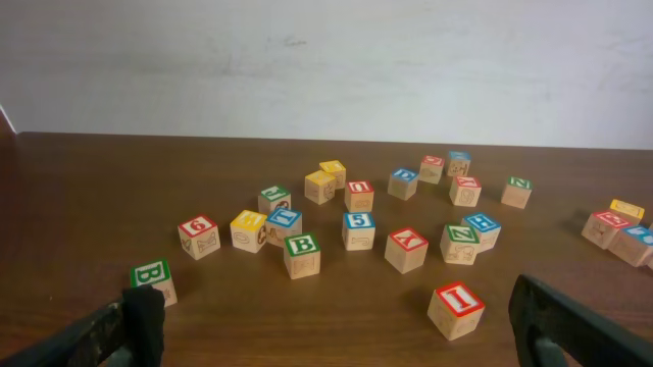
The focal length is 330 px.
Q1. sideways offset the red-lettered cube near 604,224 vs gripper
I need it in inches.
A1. That's 12.5 inches right.

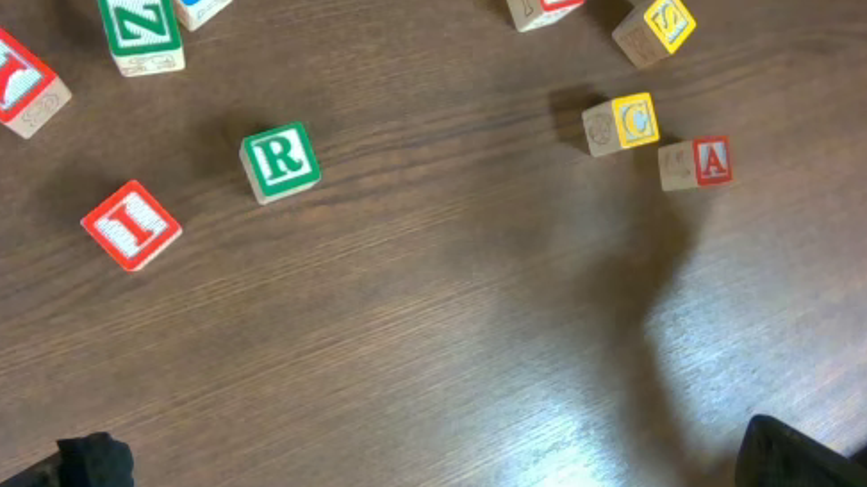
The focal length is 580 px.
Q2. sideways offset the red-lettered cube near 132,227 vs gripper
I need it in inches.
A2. That's 5.0 inches left.

